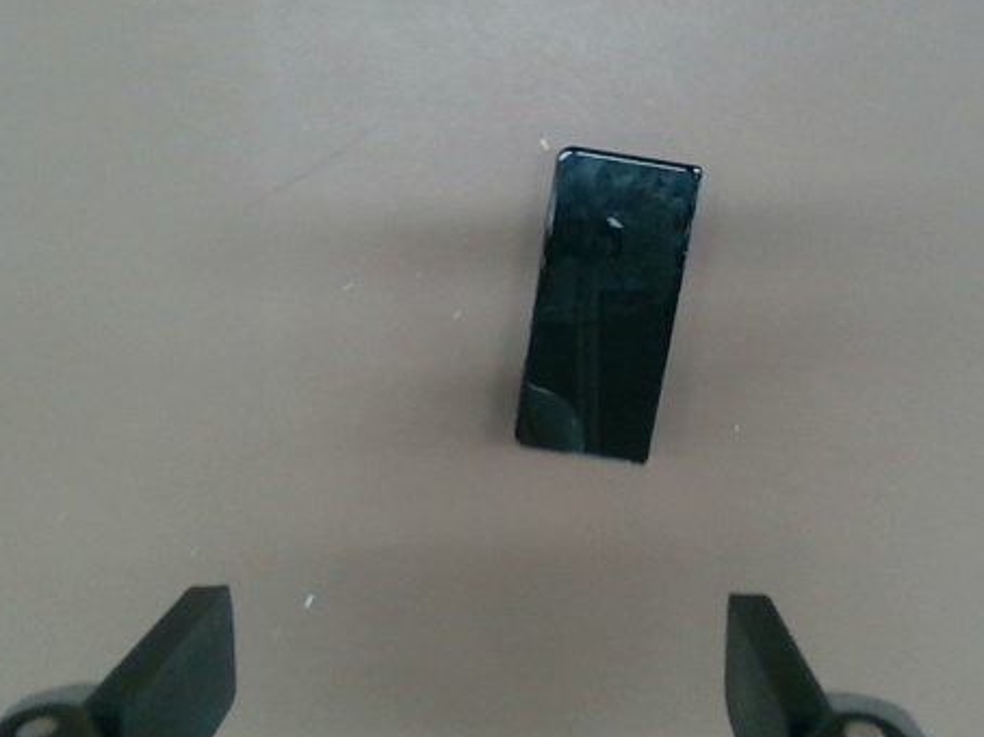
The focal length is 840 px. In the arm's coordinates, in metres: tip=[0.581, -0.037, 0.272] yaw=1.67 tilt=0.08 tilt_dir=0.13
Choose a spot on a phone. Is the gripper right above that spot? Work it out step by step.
Phone: pixel (612, 304)
Where the gripper would land: (514, 319)
Error right in the image ~ 0.049 m
Error up in the image ~ 0.008 m
Image right, in the arm's axes = (cos(yaw), sin(yaw)) = (cos(1.67), sin(1.67)) = (-0.099, 0.995)
Image up, in the arm's axes = (-sin(yaw), cos(yaw)) = (-0.995, -0.099)
Move = error right * image right + error up * image up = 0.049 * (-0.099, 0.995) + 0.008 * (-0.995, -0.099) = (-0.013, 0.048) m
Goal = tip + move = (0.581, -0.037) + (-0.013, 0.048) = (0.568, 0.011) m
Distance to move = sqrt((-0.013)**2 + 0.048**2) = 0.050 m
Lined up (within 0.02 m)? 0.050 >= 0.02, so no
